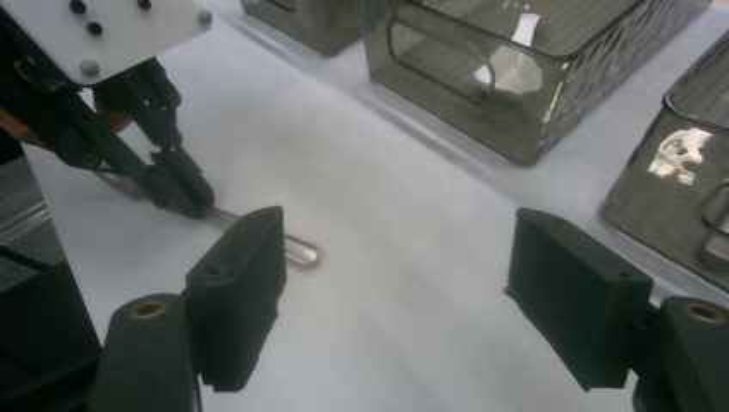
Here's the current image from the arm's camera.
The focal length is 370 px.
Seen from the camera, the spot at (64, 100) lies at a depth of 0.166 metres.
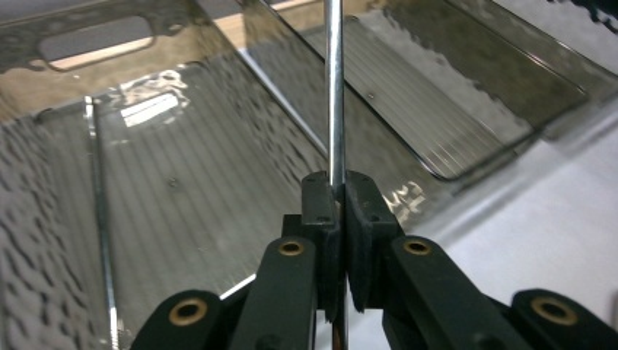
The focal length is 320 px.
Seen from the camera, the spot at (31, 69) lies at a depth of 0.245 metres.
